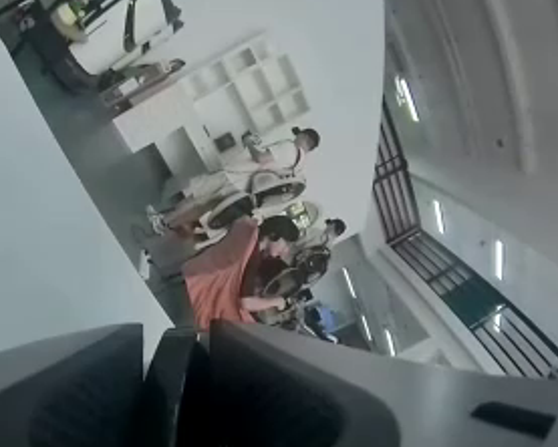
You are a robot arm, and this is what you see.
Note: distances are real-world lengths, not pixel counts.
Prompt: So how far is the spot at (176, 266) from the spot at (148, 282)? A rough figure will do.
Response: around 0.7 metres

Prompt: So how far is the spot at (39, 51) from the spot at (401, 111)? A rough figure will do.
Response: around 9.6 metres

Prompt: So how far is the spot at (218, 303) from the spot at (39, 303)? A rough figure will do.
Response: around 1.8 metres

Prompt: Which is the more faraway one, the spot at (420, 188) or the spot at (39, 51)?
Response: the spot at (420, 188)

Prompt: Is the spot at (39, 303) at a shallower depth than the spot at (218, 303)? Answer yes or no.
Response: yes

